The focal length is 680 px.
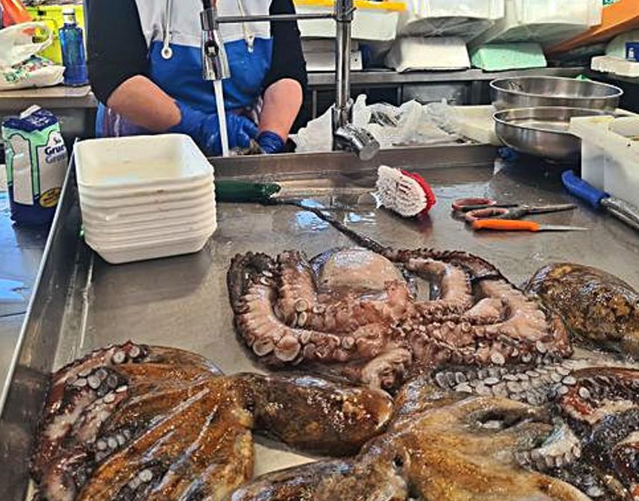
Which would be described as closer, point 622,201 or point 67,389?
point 67,389

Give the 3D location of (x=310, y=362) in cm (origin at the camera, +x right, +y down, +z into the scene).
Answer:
(-2, 20, 125)

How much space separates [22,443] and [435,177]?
68.4 inches

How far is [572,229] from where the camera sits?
1.90 meters

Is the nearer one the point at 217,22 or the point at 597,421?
the point at 597,421

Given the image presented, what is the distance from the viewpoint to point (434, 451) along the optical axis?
0.93 meters

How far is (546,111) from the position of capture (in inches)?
102

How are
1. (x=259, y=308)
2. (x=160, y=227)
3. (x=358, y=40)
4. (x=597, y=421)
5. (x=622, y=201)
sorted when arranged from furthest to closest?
(x=358, y=40)
(x=622, y=201)
(x=160, y=227)
(x=259, y=308)
(x=597, y=421)

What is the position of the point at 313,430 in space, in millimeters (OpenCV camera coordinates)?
(-9, 271, 1033)

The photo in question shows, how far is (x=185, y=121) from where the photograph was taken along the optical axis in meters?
2.63

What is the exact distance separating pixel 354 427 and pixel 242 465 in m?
0.18

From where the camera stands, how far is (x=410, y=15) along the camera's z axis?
4041 mm

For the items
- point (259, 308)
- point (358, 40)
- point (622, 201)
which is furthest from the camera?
point (358, 40)

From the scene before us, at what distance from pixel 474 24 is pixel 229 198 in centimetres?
273

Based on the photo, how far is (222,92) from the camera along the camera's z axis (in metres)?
2.71

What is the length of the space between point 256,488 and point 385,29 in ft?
11.8

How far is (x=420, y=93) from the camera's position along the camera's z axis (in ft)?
14.3

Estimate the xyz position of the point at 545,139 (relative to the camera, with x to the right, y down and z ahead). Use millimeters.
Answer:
(765, -376, 2256)

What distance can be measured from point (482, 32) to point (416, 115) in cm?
194

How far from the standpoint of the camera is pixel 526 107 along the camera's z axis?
2622 millimetres

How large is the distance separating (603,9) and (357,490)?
168 inches

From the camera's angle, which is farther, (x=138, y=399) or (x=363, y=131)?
(x=363, y=131)

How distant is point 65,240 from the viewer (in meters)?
1.66
